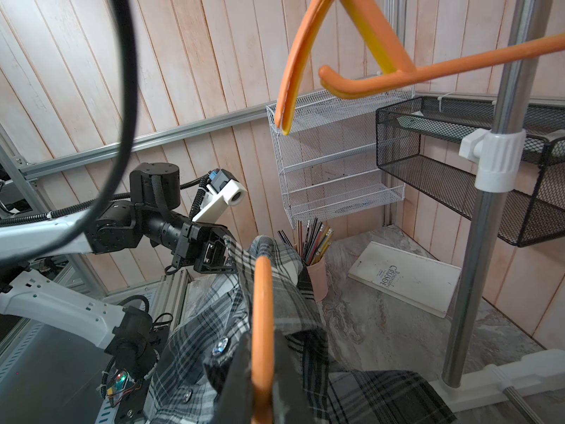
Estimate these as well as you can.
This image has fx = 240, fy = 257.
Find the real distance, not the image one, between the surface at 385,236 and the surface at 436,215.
Approximately 15.1 cm.
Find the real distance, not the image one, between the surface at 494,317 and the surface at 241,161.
Approximately 67.3 cm.
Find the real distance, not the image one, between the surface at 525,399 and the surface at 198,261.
Approximately 53.7 cm.
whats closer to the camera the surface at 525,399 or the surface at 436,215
The surface at 525,399.
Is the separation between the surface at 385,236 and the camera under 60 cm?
No.
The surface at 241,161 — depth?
Approximately 70.1 cm.
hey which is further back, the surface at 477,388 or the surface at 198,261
The surface at 477,388.
